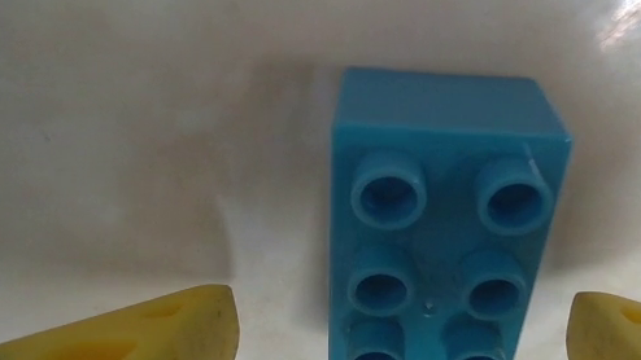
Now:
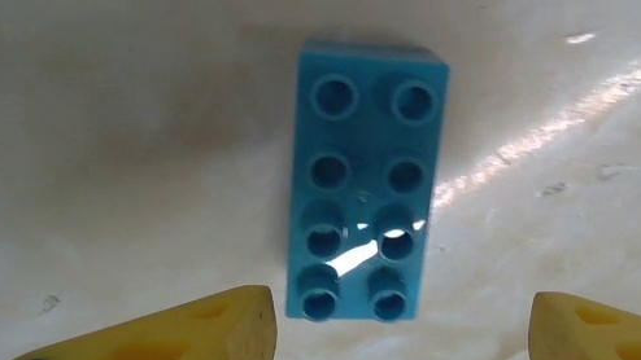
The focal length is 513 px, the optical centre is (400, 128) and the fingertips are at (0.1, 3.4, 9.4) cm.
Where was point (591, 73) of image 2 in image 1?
out of view
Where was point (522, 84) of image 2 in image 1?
[609, 96]
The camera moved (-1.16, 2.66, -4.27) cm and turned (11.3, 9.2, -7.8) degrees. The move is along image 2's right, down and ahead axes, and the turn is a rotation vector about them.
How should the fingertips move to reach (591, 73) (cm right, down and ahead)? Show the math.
Same point in image 1: out of view, so can't triangulate
Depth ≈ 13.1 cm
Right of the camera = (x - centre x) × depth / focal length = (591 - 400) × 13.1 / 513 = 4.9 cm
Down from the camera = (y - centre y) × depth / focal length = (73 - 128) × 13.1 / 513 = -1.4 cm
From the fingertips = (right, down, depth) - fingertips = (4.9, -1.4, 13.1) - (0.1, 3.4, 9.4) = (4.8, -4.8, 3.7) cm
Between the fingers? no
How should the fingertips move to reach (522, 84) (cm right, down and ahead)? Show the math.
Same point in image 1: (609, 96)
Lens distortion: small
With the camera's turn undone = (609, 96) rotated by (-11.3, -9.2, 7.8) degrees = (516, 219)
Disparity in y = 219 - 84 = 135 px
Pixels from centre = 219 - 128 = 91 px
Depth = (focal length × move down - pixels from centre × move ahead) / disparity = (513 × 2.66 - 91 × (-4.27)) / 135 = (1364.58 - (-388.57)) / 135 = 1753.15 / 135 = 13.0 cm
Right of the camera = (x - centre x) × depth / focal length = (522 - 400) × 13.0 / 513 = 3.1 cm
Down from the camera = (y - centre y) × depth / focal length = (84 - 128) × 13.0 / 513 = -1.1 cm
From the fingertips = (right, down, depth) - fingertips = (3.1, -1.1, 13.0) - (0.1, 3.4, 9.4) = (3.0, -4.5, 3.6) cm
Between the fingers? no
